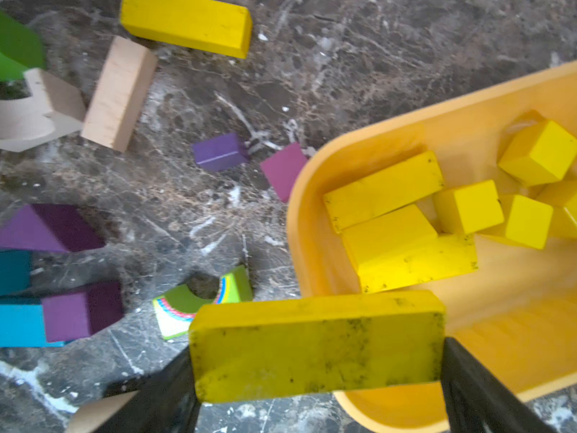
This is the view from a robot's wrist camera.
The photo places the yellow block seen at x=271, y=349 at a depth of 8.3 cm.
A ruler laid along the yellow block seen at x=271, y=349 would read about 8.9 cm.
